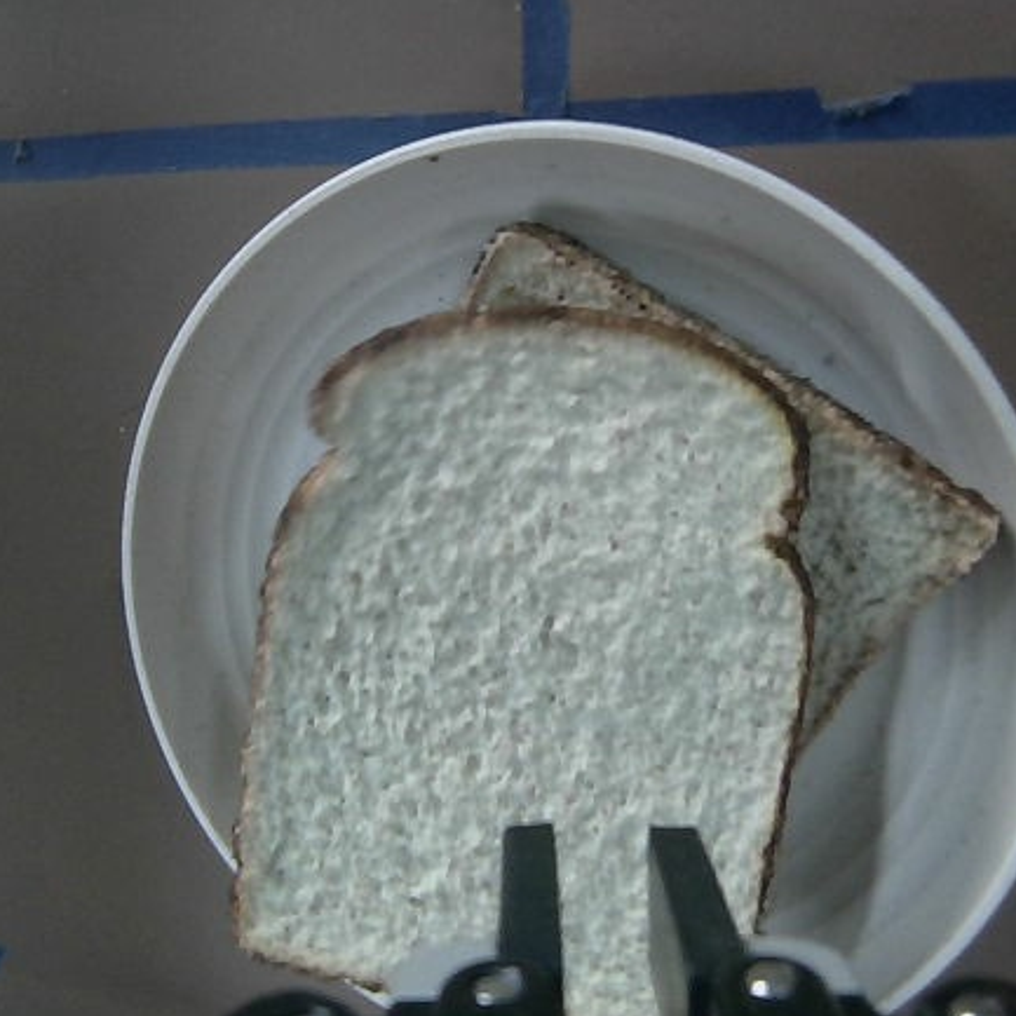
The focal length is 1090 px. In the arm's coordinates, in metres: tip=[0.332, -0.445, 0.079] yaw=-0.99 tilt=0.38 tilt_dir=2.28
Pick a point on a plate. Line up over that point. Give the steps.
Plate: pixel (923, 789)
Going straight down, the gripper lands at: (659, 797)
Offset right in the image ≈ 0.042 m
Offset up in the image ≈ -0.006 m
Image right, in the arm's axes = (cos(yaw), sin(yaw)) = (cos(-0.99), sin(-0.99)) = (0.549, -0.836)
Image up, in the arm's axes = (-sin(yaw), cos(yaw)) = (0.836, 0.549)
Move = offset right * image right + offset up * image up = 0.042 * (0.549, -0.836) + (-0.006) * (0.836, 0.549) = (0.018, -0.038) m
Target = tip + move = (0.332, -0.445) + (0.018, -0.038) = (0.350, -0.483) m
Length of the move = sqrt(0.018^2 + (-0.038)^2) = 0.042 m
Lined up already (within 0.02 m)? 0.042 >= 0.02, so no
